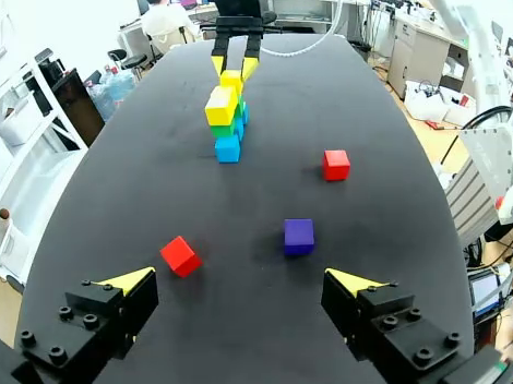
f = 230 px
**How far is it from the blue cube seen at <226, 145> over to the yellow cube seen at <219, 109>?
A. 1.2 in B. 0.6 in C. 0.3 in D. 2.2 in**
D

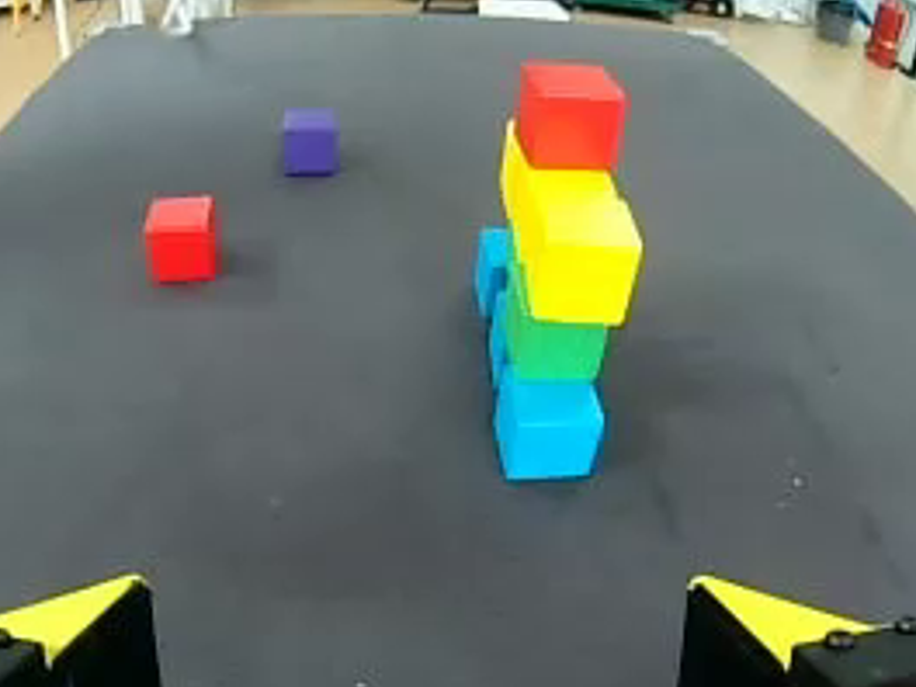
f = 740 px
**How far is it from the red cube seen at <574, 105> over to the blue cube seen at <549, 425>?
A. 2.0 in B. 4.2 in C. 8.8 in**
B

